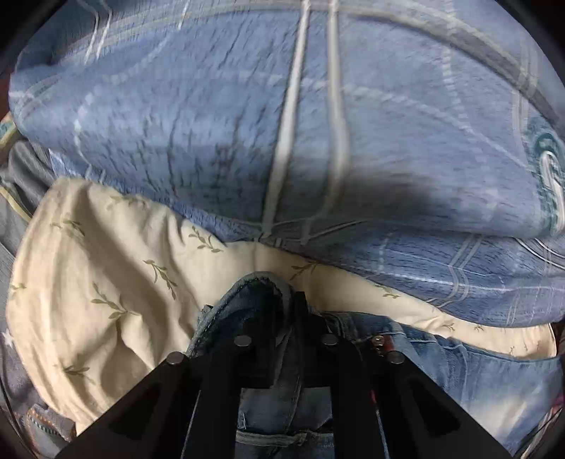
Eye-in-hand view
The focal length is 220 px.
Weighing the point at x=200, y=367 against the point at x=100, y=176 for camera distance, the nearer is the point at x=200, y=367.
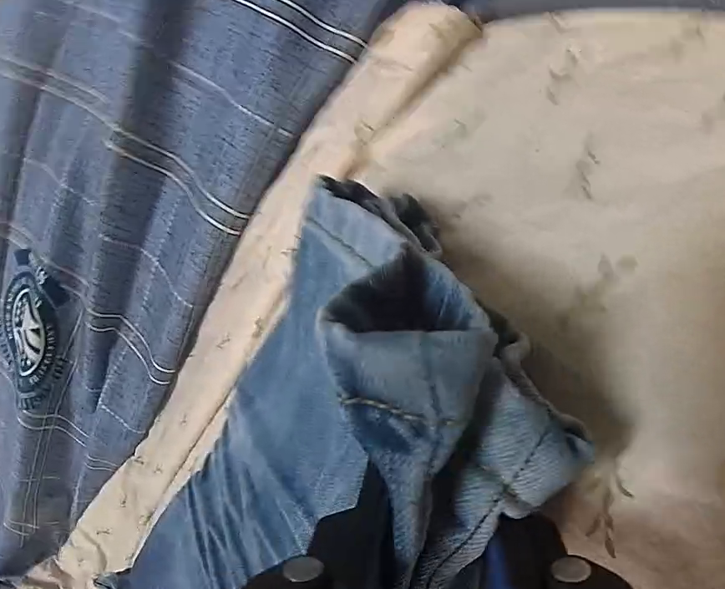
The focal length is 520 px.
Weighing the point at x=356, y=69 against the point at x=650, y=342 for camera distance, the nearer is the point at x=650, y=342.
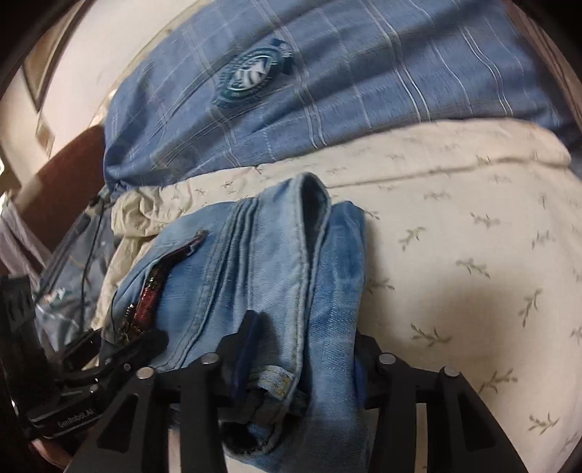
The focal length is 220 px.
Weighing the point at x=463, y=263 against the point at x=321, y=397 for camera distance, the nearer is the point at x=321, y=397.
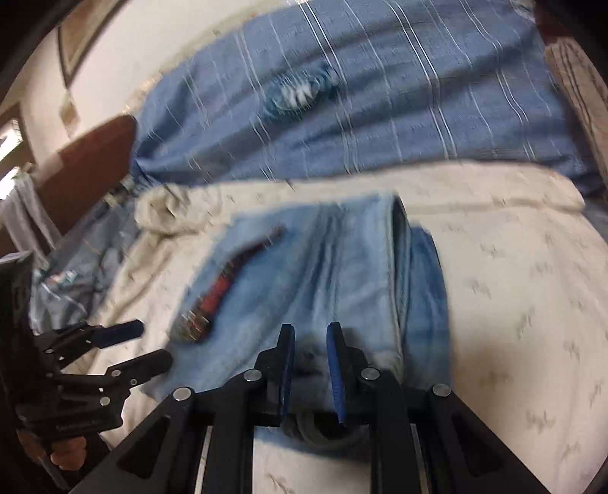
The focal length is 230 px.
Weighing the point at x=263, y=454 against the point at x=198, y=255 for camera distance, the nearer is the point at x=263, y=454.
